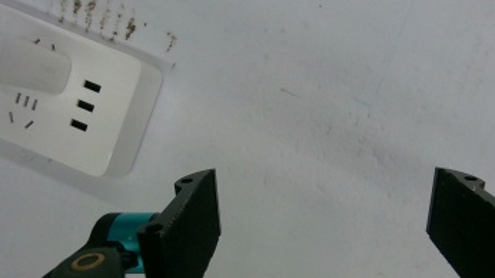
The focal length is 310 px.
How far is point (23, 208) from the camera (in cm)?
24.4
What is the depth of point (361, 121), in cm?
22.3
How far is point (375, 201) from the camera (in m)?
0.225
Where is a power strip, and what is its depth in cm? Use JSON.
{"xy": [73, 90], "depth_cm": 20.7}
